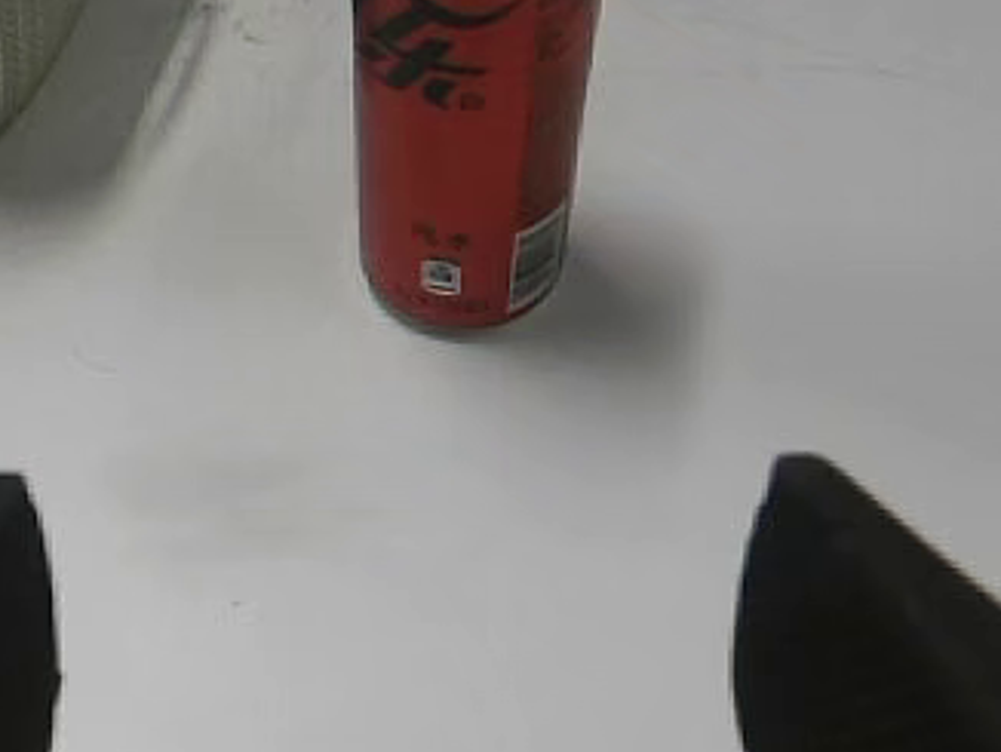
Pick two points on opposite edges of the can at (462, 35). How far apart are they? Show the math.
True span ~ 5.0 cm
Edge pixels: (357, 35), (594, 35)
Apparent span = 594 - 357 = 237 px
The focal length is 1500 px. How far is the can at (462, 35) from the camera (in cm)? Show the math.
Depth = focal length * true span / apparent span = 1500 * 5.0 / 237 = 31.6 cm
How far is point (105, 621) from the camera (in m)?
0.344
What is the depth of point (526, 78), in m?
0.317
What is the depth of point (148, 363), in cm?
38.9
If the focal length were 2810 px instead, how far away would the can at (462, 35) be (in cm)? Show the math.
Depth = focal length * true span / apparent span = 2810 * 5.0 / 237 = 59.3 cm
